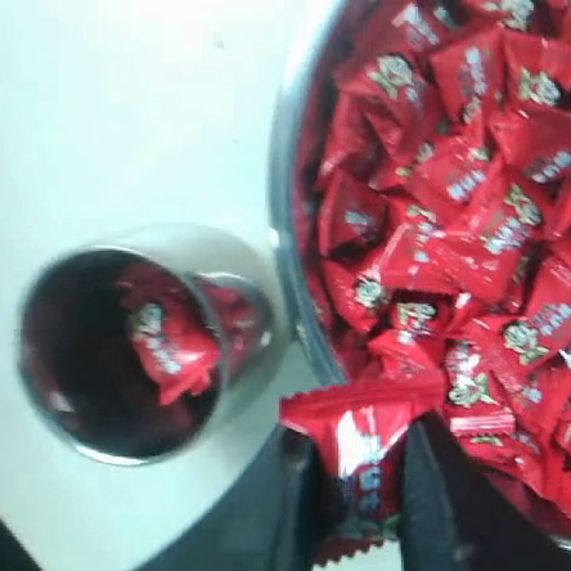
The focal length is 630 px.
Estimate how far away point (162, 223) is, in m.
0.260
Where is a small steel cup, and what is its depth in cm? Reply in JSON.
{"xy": [90, 389], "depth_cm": 21.0}
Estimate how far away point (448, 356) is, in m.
0.232
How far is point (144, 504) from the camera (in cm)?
28.2
